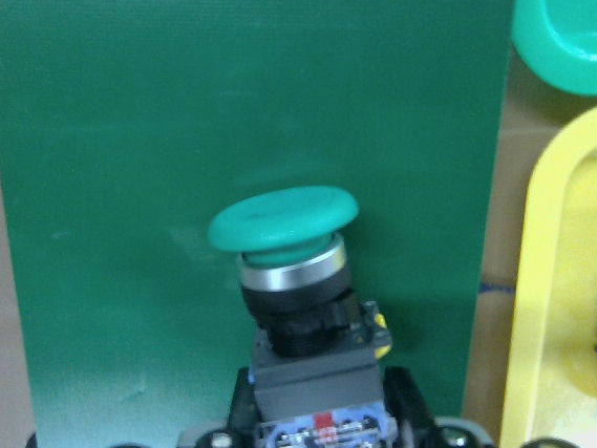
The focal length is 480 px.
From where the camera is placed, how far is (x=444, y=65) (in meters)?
0.138

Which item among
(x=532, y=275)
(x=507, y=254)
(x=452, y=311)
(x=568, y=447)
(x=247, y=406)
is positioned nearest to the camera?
(x=568, y=447)

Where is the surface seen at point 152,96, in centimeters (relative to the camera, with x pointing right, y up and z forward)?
(-4.2, 3.7, 13.8)

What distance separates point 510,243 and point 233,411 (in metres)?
0.159

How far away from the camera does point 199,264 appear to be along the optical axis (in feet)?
0.502

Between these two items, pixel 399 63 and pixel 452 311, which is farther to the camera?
pixel 452 311

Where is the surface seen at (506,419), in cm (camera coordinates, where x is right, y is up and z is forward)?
(9.5, -8.9, 22.4)

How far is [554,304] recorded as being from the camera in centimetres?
23.6

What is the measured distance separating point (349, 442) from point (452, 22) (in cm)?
11.9

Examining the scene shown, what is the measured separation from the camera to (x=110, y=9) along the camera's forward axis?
0.131 metres

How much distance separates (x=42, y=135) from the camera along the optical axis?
14.0 centimetres

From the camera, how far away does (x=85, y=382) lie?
16.3cm

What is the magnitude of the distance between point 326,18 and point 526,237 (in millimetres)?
123

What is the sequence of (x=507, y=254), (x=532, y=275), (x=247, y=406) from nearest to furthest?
(x=247, y=406) → (x=532, y=275) → (x=507, y=254)

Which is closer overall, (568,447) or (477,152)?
(568,447)

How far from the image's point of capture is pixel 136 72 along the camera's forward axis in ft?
0.446

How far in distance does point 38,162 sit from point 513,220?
0.196 m

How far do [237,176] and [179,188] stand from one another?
0.058 feet

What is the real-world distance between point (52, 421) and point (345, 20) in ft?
0.532

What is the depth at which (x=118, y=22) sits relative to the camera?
0.132 meters

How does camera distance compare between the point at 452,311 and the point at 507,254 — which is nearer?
the point at 452,311

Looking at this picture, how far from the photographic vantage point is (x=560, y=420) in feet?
0.836

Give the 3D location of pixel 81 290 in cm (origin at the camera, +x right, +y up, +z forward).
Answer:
(-6.9, -2.1, 15.4)
